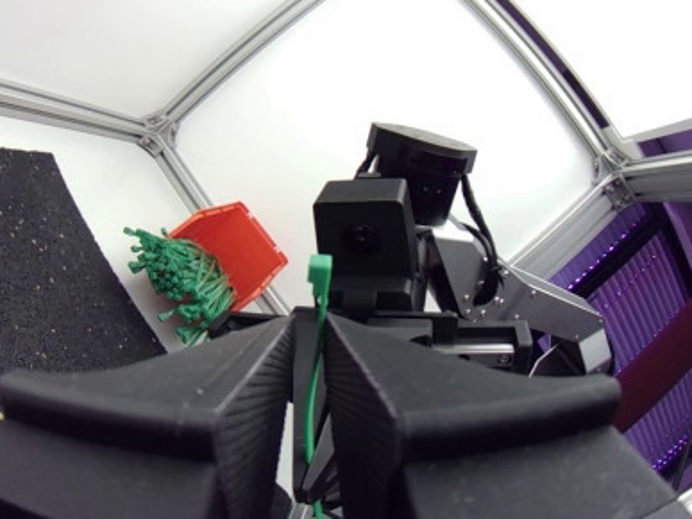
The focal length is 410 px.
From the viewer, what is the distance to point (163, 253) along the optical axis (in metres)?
0.443

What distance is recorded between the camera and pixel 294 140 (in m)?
0.804

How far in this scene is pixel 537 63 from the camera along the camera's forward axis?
699mm

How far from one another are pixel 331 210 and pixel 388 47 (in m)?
0.708

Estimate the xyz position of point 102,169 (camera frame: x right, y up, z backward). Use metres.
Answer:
(-0.413, 0.146, -0.589)

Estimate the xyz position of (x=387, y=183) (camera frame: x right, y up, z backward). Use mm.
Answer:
(20, 36, -192)

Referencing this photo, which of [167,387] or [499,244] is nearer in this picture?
[167,387]

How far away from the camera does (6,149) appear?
366 millimetres

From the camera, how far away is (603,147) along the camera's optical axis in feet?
2.314

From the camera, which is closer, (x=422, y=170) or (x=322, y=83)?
(x=422, y=170)

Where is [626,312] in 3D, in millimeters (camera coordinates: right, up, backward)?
(1985, -426, -2357)

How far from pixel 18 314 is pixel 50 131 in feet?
1.219

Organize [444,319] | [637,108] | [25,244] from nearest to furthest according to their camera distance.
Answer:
[444,319], [25,244], [637,108]

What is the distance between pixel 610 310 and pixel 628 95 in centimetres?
235.5

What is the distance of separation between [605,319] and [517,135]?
7.498 ft

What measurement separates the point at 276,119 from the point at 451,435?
838mm

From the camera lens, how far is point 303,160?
2.650ft

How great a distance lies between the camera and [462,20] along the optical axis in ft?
2.389

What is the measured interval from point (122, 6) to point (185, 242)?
38.0 cm

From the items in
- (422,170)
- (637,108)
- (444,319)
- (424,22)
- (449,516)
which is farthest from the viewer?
(424,22)

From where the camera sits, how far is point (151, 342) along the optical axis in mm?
447

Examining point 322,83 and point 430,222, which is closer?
point 430,222

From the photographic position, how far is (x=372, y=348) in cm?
7.5
